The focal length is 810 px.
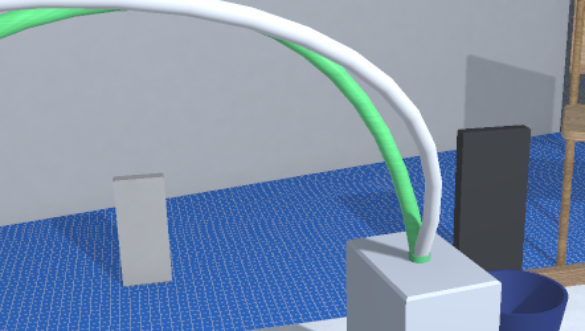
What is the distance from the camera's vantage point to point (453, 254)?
1.892ft

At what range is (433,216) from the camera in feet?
1.78

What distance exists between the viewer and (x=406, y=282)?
0.54m

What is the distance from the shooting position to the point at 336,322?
30.48 inches

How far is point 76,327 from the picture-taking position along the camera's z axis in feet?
7.55

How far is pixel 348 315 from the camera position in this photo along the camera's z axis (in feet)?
2.05

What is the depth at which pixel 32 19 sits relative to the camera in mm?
470

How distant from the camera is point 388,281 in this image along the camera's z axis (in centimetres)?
54.1

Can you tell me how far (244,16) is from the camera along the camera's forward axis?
1.360 ft
